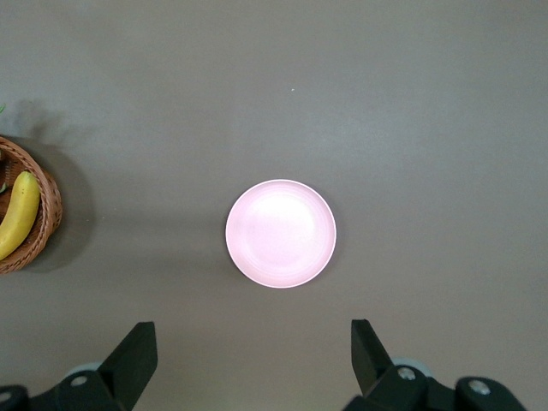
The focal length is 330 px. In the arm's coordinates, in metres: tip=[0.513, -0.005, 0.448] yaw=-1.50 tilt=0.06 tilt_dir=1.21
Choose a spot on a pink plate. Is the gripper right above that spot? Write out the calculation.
Pink plate: pixel (280, 223)
Where the gripper would land: (281, 217)
Error right in the picture ≈ -0.002 m
Error up in the picture ≈ -0.009 m
Picture right, in the arm's axes = (cos(yaw), sin(yaw)) = (cos(-1.50), sin(-1.50)) = (0.071, -0.997)
Picture up, in the arm's axes = (-sin(yaw), cos(yaw)) = (0.997, 0.071)
Move = error right × picture right + error up × picture up = -0.002 × (0.071, -0.997) + (-0.009) × (0.997, 0.071) = (-0.009, 0.001) m
Target = tip + move = (0.513, -0.005) + (-0.009, 0.001) = (0.504, -0.004) m
Distance to move = √((-0.009)² + 0.001²) = 0.009 m
Lined up (within 0.02 m)? 0.009 < 0.02, so yes
